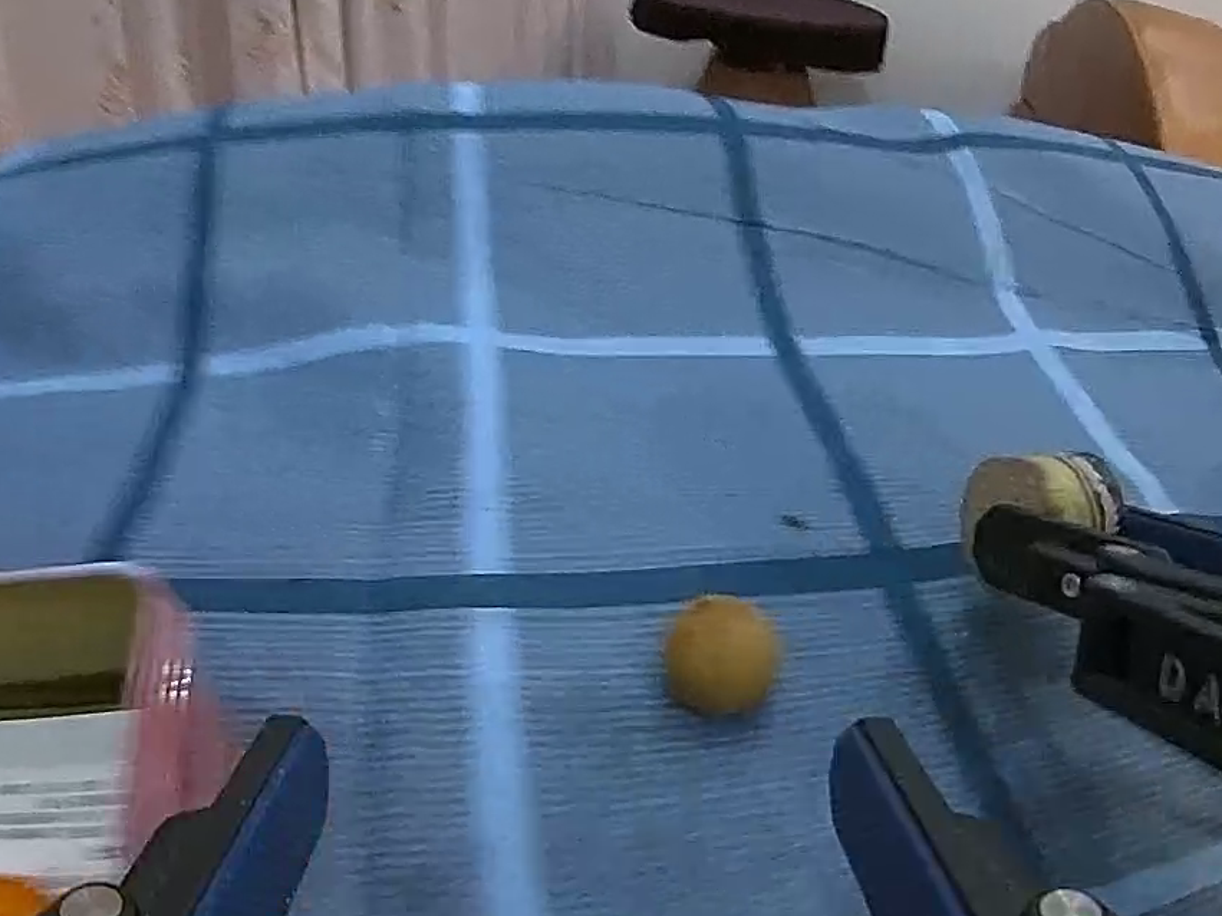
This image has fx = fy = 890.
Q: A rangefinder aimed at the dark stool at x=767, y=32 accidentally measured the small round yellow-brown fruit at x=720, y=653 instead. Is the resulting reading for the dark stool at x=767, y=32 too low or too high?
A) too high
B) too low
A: B)
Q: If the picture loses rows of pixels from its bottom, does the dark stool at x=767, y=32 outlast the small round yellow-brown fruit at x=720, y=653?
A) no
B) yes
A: B)
